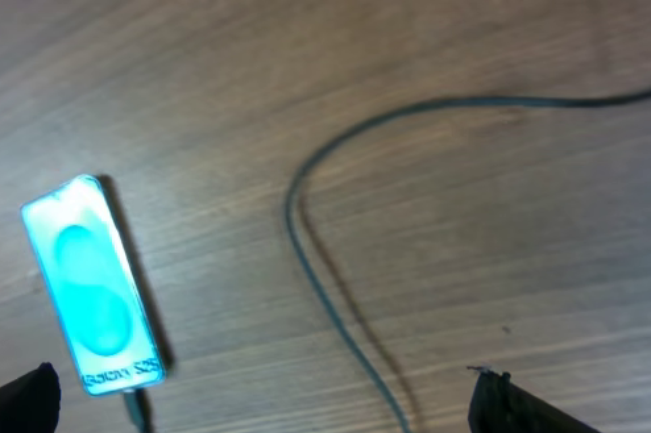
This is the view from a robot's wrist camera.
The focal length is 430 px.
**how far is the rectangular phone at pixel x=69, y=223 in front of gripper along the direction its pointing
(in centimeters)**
19.7

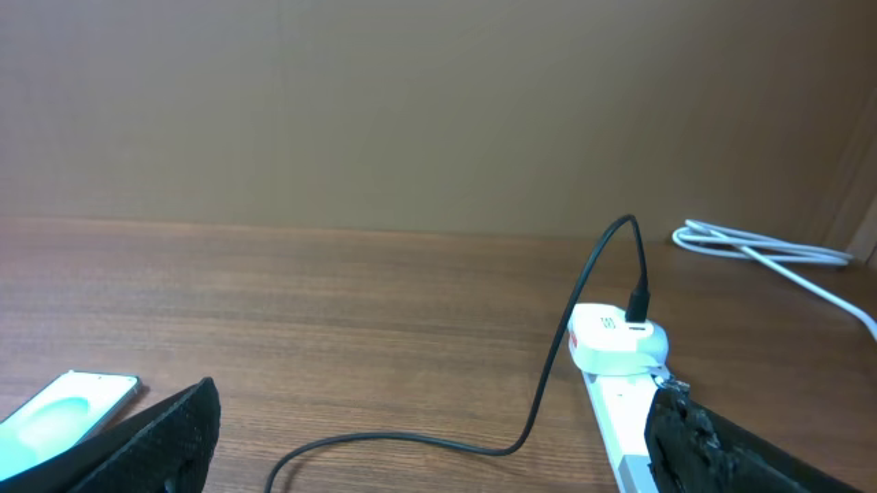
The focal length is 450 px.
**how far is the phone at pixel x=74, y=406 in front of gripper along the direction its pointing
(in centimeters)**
17.1

